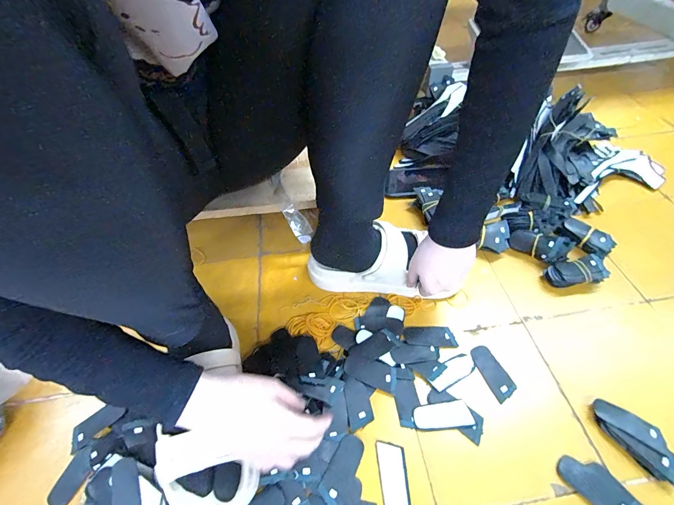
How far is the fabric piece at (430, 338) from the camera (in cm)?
47.8
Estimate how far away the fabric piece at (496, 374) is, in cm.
44.2
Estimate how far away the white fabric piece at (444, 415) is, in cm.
40.8
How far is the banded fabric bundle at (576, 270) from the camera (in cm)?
51.4
